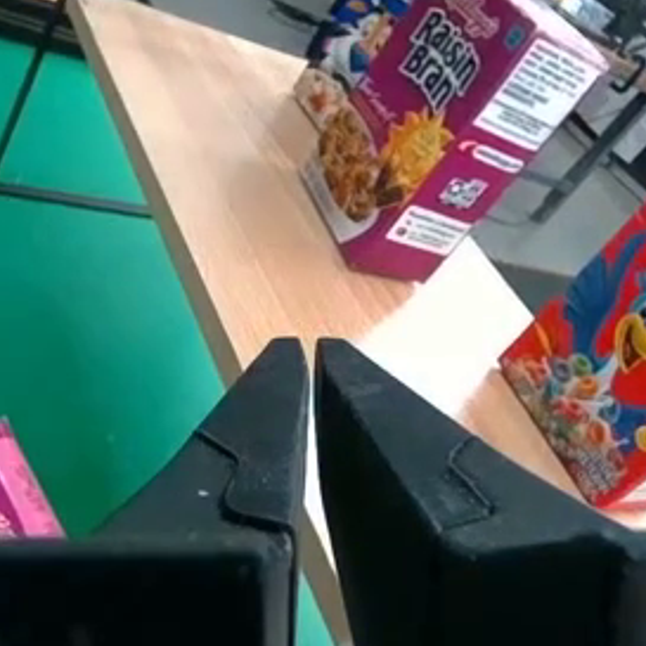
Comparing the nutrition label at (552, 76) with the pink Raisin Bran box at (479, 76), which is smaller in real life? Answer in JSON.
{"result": "nutrition label"}
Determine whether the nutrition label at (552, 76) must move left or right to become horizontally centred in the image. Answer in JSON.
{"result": "left"}
